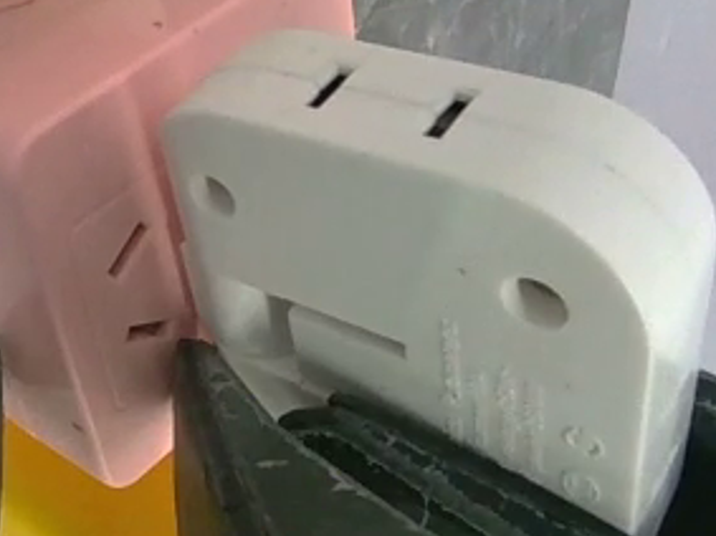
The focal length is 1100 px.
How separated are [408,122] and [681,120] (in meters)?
0.496

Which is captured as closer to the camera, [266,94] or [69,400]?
[266,94]

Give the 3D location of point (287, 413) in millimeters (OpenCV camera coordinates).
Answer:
(-9, 17, 131)

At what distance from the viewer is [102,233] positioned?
0.407ft

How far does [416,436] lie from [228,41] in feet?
0.164

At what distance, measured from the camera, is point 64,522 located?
172 mm

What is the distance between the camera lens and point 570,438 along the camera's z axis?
0.114 m

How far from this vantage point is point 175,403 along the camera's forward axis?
127 millimetres

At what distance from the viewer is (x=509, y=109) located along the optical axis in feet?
0.345

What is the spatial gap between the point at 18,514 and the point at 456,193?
0.109 m

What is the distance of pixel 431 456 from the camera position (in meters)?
0.122

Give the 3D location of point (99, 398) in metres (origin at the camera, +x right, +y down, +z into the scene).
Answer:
(-0.032, 0.016, 0.134)

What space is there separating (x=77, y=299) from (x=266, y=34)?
38 mm

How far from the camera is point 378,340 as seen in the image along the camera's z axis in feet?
0.395

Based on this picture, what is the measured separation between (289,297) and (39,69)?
3.8cm

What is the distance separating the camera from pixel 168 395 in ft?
0.471

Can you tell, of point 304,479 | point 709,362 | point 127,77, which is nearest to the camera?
point 304,479

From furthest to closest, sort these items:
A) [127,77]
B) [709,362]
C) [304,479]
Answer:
[709,362] → [127,77] → [304,479]

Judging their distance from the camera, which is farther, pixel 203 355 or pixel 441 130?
pixel 203 355

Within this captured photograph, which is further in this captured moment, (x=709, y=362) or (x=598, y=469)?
(x=709, y=362)

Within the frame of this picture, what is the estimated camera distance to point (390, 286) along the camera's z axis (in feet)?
0.370

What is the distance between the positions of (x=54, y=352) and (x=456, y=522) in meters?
0.049

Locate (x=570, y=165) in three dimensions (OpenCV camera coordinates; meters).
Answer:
(0.017, -0.009, 0.100)
